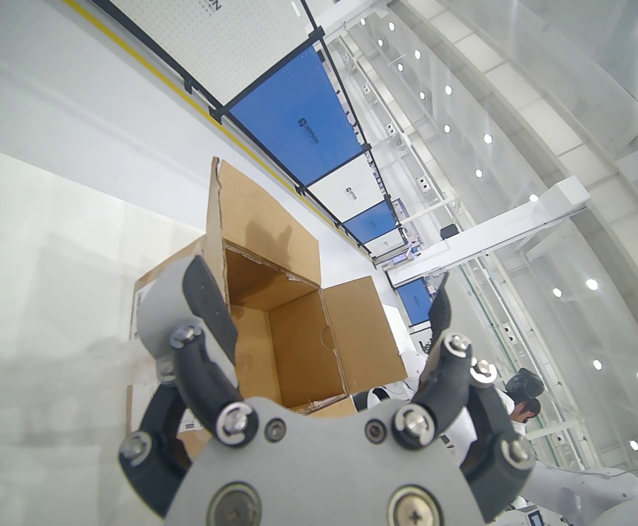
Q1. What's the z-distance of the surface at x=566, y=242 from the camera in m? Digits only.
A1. 5.1

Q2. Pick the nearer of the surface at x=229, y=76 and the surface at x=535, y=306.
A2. surface at x=229, y=76

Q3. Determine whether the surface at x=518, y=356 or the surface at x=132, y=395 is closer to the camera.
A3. surface at x=132, y=395

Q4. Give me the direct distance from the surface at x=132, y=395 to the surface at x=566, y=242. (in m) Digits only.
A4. 7.5

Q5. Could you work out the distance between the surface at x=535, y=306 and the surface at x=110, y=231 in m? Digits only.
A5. 8.4

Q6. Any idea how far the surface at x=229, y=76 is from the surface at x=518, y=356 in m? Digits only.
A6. 8.3

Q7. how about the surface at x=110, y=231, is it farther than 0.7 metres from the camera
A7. no

